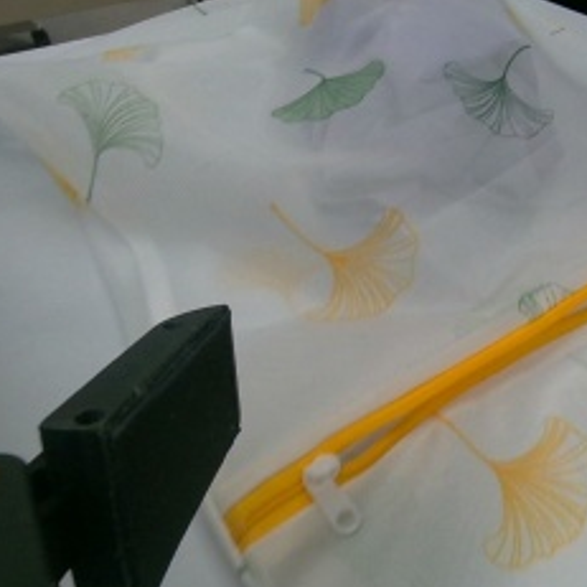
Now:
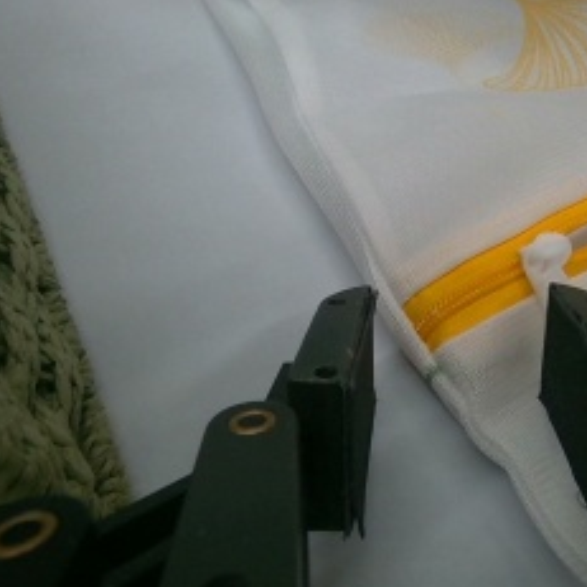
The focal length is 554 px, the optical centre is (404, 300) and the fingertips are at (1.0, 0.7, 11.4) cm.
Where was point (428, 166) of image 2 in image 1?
[249, 400]
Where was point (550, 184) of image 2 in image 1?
[337, 407]
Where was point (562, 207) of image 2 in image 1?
[337, 431]
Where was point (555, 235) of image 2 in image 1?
[328, 456]
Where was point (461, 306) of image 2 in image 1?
[261, 517]
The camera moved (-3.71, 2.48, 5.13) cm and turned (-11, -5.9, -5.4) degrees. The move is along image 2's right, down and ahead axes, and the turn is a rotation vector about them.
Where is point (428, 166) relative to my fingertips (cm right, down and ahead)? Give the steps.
Same point in image 1: (249, 400)
Lens distortion: small
Without the rotation = (249, 400) rotated by (11, 5.9, 5.4) degrees = (307, 280)
Shift in x = 307 - 428 = -121 px
Pixels from centre = 307 - 404 = -97 px
Depth = (focal length * move right - pixels from centre * move ahead) / shift = (554 * (-3.71) - (-97) * 5.13) / (-121) = (-2055.34 - (-497.61)) / (-121) = -1557.73 / (-121) = 12.9 cm
Right of the camera = (x - centre x) * depth / focal length = (428 - 404) * 12.9 / 554 = 0.6 cm
Down from the camera = (y - centre y) * depth / focal length = (166 - 300) * 12.9 / 554 = -3.1 cm
Offset = (right, down, depth) - fingertips = (0.6, -3.1, 12.9) - (1.0, 0.7, 11.4) = (-0.4, -3.8, 1.5) cm
Would closing now pinch that exact spot? no
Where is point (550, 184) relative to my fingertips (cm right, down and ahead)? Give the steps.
Same point in image 1: (337, 407)
Lens distortion: small
Without the rotation = (337, 407) rotated by (11, 5.9, 5.4) degrees = (391, 295)
Shift in x = 391 - 550 = -159 px
Pixels from centre = 391 - 404 = -13 px
Depth = (focal length * move right - pixels from centre * move ahead) / shift = (554 * (-3.71) - (-13) * 5.13) / (-159) = (-2055.34 - (-66.69)) / (-159) = -1988.65 / (-159) = 12.5 cm
Right of the camera = (x - centre x) * depth / focal length = (550 - 404) * 12.5 / 554 = 3.3 cm
Down from the camera = (y - centre y) * depth / focal length = (184 - 300) * 12.5 / 554 = -2.6 cm
Offset = (right, down, depth) - fingertips = (3.3, -2.6, 12.5) - (1.0, 0.7, 11.4) = (2.3, -3.3, 1.1) cm
Would closing now pinch that exact spot? no
